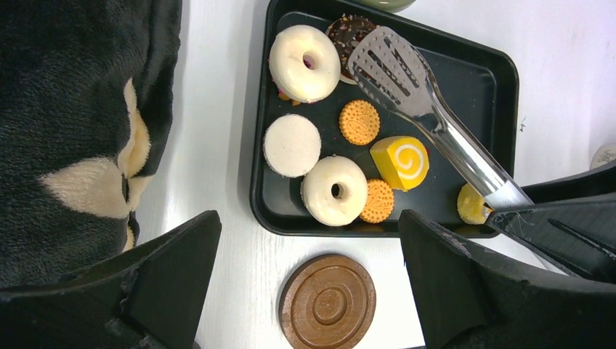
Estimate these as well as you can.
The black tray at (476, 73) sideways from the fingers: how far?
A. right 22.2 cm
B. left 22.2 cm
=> A. right 22.2 cm
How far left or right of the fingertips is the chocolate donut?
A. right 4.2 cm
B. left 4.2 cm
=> A. right 4.2 cm
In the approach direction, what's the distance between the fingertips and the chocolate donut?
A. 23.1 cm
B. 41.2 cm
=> A. 23.1 cm
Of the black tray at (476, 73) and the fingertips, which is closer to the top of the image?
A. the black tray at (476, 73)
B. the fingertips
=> A. the black tray at (476, 73)
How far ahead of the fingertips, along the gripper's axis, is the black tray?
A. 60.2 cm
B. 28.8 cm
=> B. 28.8 cm
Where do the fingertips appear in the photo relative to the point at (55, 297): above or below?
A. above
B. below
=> A. above
